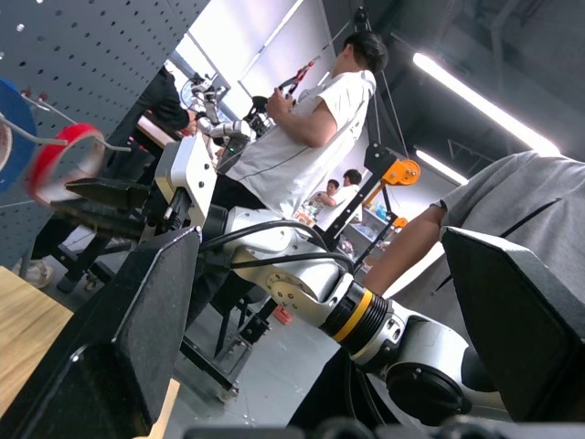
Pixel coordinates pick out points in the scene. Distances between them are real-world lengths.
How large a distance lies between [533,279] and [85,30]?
0.398m

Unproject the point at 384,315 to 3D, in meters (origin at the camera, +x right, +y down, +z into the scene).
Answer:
(0.082, 0.085, 0.321)

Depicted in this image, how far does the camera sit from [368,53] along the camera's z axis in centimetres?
126.8

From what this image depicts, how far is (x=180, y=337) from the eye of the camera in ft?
0.296

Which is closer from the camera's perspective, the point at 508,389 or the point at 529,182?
the point at 508,389

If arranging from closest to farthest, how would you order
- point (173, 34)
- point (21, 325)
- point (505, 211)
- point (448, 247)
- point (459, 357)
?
point (448, 247) < point (459, 357) < point (21, 325) < point (173, 34) < point (505, 211)

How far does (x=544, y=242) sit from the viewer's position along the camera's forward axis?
2.132 feet

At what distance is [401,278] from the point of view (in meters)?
0.886

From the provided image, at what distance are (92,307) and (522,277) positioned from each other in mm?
83

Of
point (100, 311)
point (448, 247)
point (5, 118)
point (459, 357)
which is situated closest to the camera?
point (100, 311)

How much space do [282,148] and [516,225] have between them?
2.335ft

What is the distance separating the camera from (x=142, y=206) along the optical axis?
26.6 cm

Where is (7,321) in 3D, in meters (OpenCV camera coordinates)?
(-0.303, 0.107, 0.379)

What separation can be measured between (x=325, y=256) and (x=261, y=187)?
0.865 meters

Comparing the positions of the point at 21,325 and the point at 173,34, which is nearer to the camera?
the point at 21,325

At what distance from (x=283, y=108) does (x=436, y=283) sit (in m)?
0.702

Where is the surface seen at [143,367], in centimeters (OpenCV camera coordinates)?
(-2.8, 2.7, 6.7)

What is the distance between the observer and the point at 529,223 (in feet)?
2.284

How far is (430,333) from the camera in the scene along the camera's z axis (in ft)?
1.042

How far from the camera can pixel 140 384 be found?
6.5 centimetres

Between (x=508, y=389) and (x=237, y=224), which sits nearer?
(x=508, y=389)

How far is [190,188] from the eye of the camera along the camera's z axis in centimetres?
24.3

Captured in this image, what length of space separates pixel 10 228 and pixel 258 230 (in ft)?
1.061
